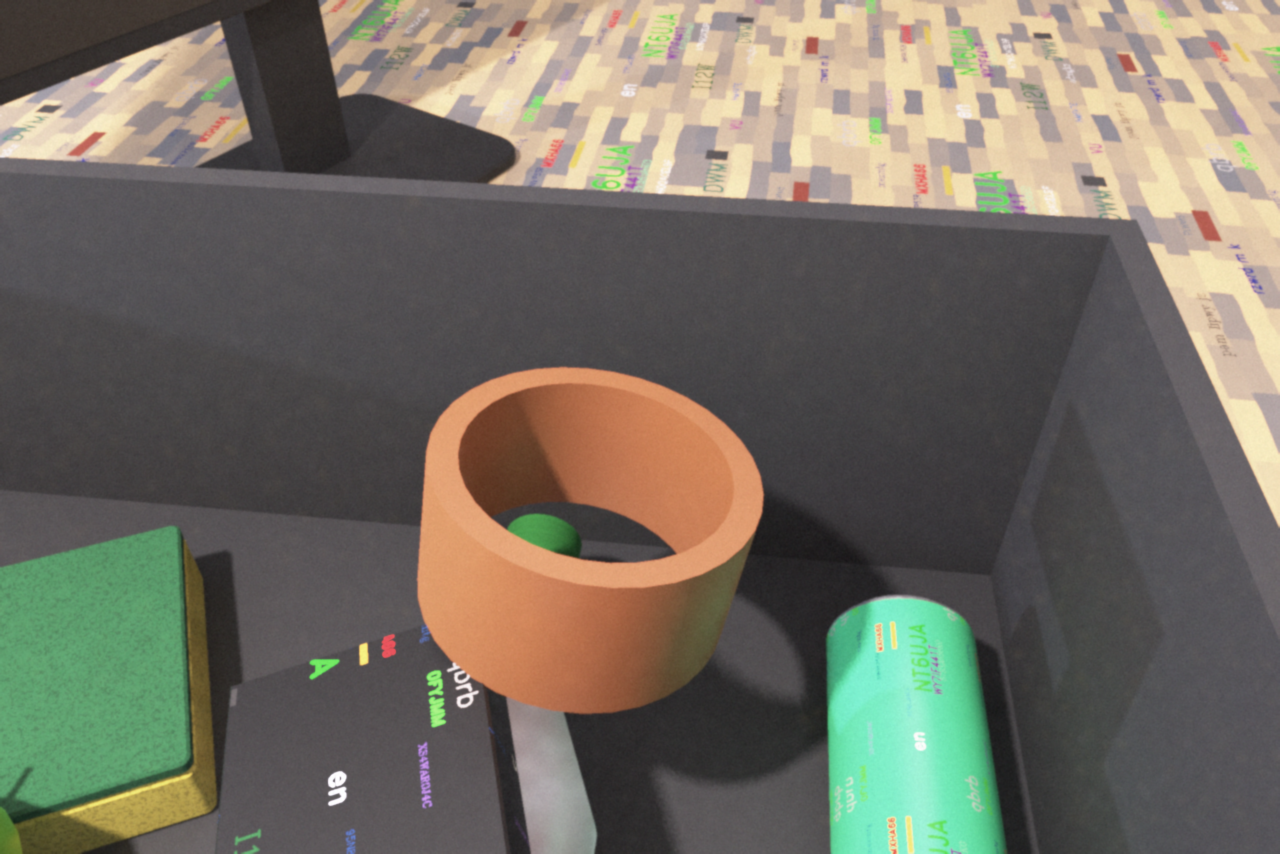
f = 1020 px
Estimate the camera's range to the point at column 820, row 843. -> Roughly 349 mm from the viewpoint.
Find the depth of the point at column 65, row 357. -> It's about 413 mm away.
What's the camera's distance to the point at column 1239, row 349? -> That's 555 mm.
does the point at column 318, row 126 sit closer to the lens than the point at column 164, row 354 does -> no
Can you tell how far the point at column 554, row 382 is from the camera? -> About 307 mm.
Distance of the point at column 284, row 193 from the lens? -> Roughly 349 mm.
